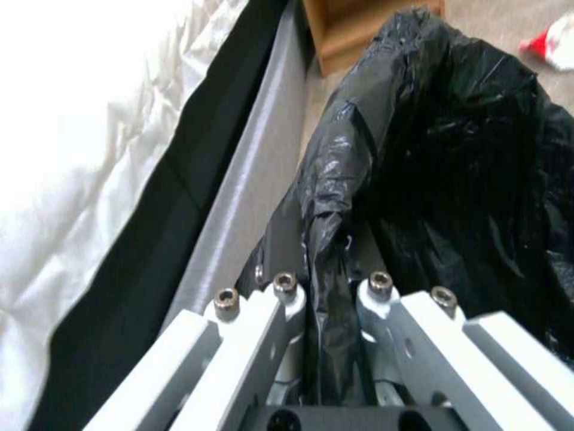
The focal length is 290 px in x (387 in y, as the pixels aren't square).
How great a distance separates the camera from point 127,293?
0.351m

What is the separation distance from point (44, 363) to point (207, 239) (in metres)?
0.253

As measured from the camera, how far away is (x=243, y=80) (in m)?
0.680

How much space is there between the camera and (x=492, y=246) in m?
0.181

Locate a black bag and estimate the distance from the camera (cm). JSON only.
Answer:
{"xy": [466, 150], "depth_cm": 16.5}

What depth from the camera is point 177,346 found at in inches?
2.95

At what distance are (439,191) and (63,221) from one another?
0.997 feet

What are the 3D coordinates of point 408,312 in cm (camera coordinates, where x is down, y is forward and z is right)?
(2.0, 7.8, 3.3)

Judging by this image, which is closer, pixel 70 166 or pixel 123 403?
pixel 123 403

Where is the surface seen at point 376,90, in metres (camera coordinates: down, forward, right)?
(-0.040, 0.126, 0.040)

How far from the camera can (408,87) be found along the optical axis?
5.34 inches

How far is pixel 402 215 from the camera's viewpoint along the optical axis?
0.574 feet

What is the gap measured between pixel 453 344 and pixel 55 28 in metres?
0.347

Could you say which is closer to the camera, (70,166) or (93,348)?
(70,166)

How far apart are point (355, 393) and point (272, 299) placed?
3.3 cm

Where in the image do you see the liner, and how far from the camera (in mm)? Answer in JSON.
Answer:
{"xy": [329, 251], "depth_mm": 99}

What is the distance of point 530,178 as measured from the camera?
6.67 inches

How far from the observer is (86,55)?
282mm

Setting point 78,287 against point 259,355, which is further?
point 78,287
